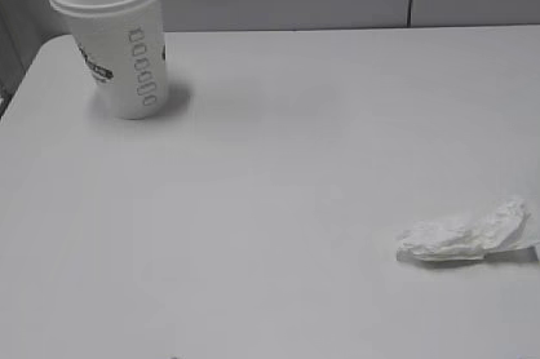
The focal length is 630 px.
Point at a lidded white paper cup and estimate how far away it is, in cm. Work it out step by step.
Pixel: (114, 31)
Endpoints: (82, 54), (161, 10)
Apparent size = sqrt((161 - 82)^2 + (54 - 10)^2) = 90 px
Real size: about 7.5 cm
Distance = focal length * real size / apparent size = 630 * 7.5 / 90 = 52.5 cm
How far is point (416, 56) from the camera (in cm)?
65.5
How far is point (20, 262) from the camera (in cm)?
45.7
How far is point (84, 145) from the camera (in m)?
0.55
